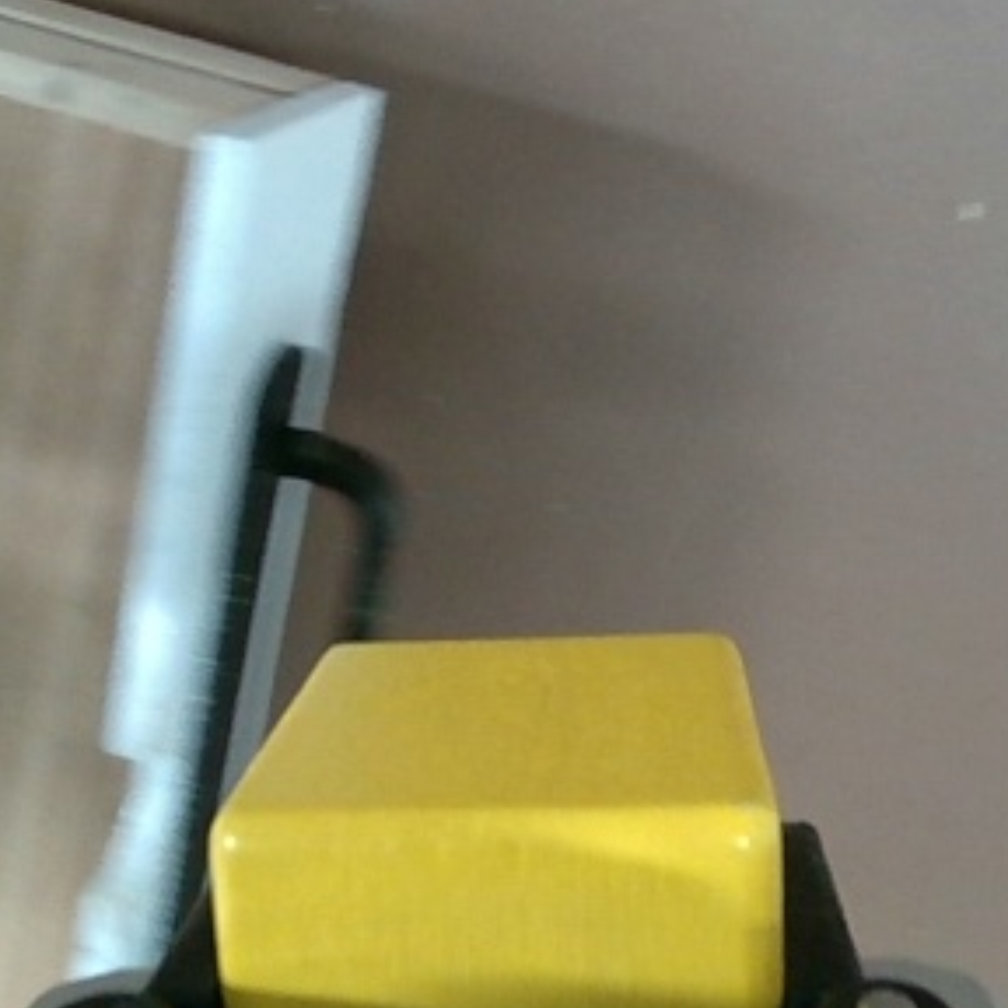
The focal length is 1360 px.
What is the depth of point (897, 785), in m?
0.477
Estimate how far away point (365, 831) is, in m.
0.116
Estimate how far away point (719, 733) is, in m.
0.131
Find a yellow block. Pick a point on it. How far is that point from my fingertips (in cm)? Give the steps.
Where the fingertips would meet: pixel (528, 887), depth ≈ 16.4 cm
Yellow block: pixel (495, 859), depth ≈ 11.5 cm
Ahead = object depth − fingertip depth = 11.5 − 16.4 = -4.9 cm
Right of the fingertips ≈ 0.0 cm
Down from the fingertips ≈ -2.0 cm
Distance = √(ahead² + right² + down²) = √((-4.9)² + 0.0² + (-2.0)²) = 5.3 cm
